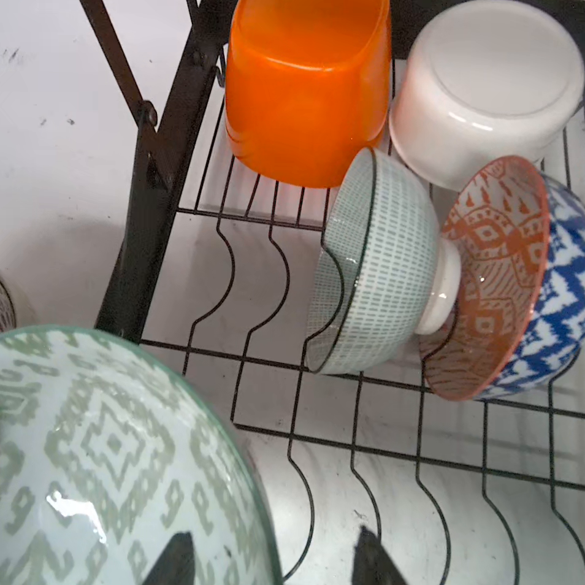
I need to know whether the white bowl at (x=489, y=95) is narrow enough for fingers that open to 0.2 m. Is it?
Yes.
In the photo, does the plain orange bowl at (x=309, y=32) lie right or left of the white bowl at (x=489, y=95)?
Left.
